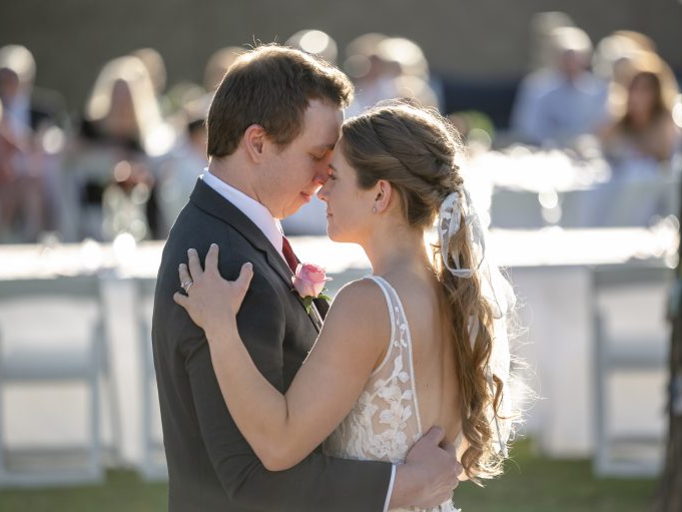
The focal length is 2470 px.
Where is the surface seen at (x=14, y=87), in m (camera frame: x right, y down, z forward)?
(-3.46, -1.78, 26.17)

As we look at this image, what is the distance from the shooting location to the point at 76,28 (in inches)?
1646

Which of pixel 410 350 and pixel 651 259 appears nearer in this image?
pixel 410 350

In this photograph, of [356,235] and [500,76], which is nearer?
[356,235]

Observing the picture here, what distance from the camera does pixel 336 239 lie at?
5277 millimetres

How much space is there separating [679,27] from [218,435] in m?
39.4

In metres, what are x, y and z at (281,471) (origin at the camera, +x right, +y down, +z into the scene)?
(-0.11, 0.42, 4.80)

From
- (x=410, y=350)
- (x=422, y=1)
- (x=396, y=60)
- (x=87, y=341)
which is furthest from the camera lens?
(x=422, y=1)

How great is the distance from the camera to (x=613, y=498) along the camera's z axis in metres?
12.0

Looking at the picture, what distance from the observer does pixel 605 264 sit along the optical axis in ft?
40.9

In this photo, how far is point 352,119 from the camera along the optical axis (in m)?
5.17

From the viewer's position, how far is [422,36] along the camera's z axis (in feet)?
143

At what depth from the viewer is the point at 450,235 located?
5.17 metres

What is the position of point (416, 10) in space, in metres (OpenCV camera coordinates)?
(1.32, -4.30, 43.31)

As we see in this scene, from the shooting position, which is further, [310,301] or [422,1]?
[422,1]

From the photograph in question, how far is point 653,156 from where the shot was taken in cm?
1903

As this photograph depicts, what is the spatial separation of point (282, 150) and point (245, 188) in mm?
126

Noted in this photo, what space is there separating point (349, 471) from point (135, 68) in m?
19.0

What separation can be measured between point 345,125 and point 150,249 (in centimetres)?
905

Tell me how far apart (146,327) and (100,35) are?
30.3 m

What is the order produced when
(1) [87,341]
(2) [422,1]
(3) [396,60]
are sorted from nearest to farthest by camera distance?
(1) [87,341] → (3) [396,60] → (2) [422,1]

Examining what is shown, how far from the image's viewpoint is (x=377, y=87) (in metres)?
22.6

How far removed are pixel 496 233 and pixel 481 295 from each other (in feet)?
33.0
